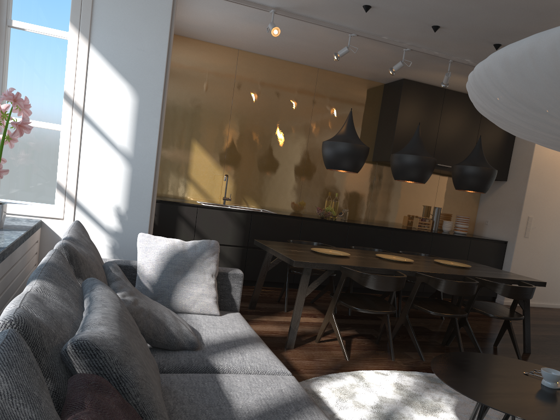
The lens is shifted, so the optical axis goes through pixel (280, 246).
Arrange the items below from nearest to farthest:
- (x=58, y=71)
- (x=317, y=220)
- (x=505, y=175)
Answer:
(x=317, y=220) → (x=505, y=175) → (x=58, y=71)

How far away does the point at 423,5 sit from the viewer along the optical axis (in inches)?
152

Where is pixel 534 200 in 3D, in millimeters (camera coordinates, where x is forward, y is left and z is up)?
(6699, -3519, 636)

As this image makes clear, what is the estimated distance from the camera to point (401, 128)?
20.6ft

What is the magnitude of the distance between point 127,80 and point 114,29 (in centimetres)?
30

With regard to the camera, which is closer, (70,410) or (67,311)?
(70,410)

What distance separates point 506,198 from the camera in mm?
6950

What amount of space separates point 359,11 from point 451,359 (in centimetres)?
315

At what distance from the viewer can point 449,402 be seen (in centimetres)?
305

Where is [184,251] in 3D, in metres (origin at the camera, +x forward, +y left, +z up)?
(2.75, 0.54, -0.03)

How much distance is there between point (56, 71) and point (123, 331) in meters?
20.6

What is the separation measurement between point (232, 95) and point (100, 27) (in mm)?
3200

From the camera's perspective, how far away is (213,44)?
5808 millimetres

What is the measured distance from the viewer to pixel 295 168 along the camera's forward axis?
6.39m

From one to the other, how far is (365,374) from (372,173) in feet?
13.1

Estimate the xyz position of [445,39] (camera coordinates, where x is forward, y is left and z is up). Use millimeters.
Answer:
(4581, -1567, 1958)

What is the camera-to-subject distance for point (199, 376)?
74.3 inches

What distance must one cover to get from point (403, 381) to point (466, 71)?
3.88m

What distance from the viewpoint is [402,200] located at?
700cm

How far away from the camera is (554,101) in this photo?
1.23m

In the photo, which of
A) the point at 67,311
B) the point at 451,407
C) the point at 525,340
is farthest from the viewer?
the point at 525,340

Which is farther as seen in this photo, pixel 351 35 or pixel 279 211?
pixel 279 211

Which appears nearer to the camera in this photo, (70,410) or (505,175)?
(70,410)
